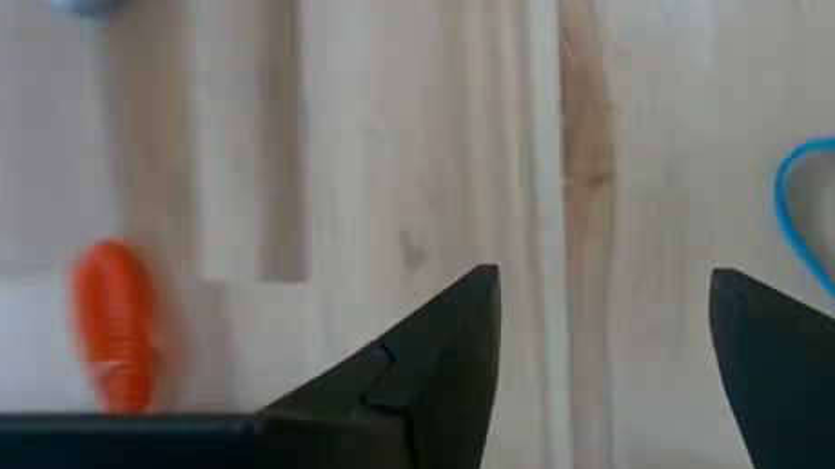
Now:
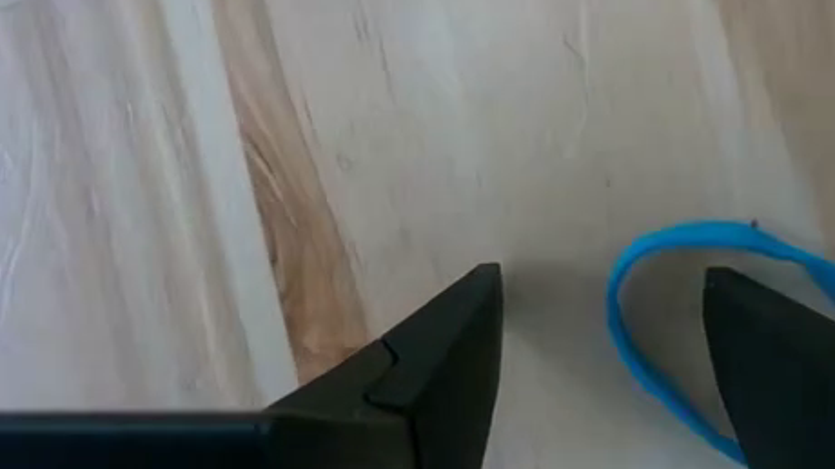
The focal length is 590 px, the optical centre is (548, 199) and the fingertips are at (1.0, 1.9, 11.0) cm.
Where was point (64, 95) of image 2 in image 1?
out of view
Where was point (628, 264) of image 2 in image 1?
[797, 157]
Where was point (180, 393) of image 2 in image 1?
[487, 186]
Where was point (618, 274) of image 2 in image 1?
[788, 163]
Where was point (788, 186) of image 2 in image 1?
out of view
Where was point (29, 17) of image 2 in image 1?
out of view
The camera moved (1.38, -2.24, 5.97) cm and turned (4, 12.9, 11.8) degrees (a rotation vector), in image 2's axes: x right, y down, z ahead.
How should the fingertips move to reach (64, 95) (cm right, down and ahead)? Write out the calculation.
Same point in image 1: out of view, so can't triangulate
Depth ~ 11.4 cm
Right of the camera = (x - centre x) * depth / focal length = (64 - 548) * 11.4 / 590 = -9.4 cm
Down from the camera = (y - centre y) * depth / focal length = (95 - 199) * 11.4 / 590 = -2.0 cm
From the fingertips = (right, down, depth) - fingertips = (-9.4, -2.0, 11.4) - (1.0, 1.9, 11.0) = (-10.4, -3.9, 0.4) cm
If I closed now, would that point be between the fingertips? no
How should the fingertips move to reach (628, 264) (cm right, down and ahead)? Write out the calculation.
Same point in image 1: (797, 157)
Lens distortion: small
Without the rotation = (797, 157) rotated by (-4, -12.9, -11.8) degrees = (643, 166)
Disparity in y = 166 - 264 = -98 px
Pixels from centre = 166 - 199 = -33 px
Depth = (focal length * move down - pixels from centre * move ahead) / disparity = (590 * (-2.24) - (-33) * 5.97) / (-98) = (-1321.6 - (-197.01)) / (-98) = -1124.59 / (-98) = 11.5 cm
Right of the camera = (x - centre x) * depth / focal length = (628 - 548) * 11.5 / 590 = 1.6 cm
Down from the camera = (y - centre y) * depth / focal length = (264 - 199) * 11.5 / 590 = 1.3 cm
From the fingertips = (right, down, depth) - fingertips = (1.6, 1.3, 11.5) - (1.0, 1.9, 11.0) = (0.6, -0.6, 0.5) cm
If I closed now, would that point be between the fingertips? maybe
